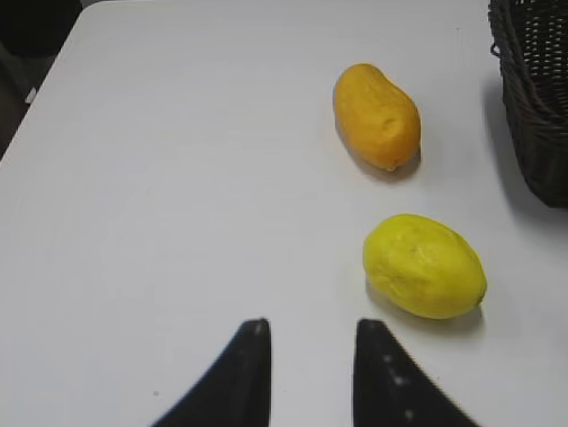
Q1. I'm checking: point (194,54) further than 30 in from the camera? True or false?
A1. False

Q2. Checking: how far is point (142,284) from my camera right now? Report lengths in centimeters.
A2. 39.4

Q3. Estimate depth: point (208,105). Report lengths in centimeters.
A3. 51.5

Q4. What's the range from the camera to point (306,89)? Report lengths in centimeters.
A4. 51.8

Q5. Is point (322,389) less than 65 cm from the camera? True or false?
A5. True

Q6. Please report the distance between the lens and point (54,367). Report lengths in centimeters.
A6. 36.0

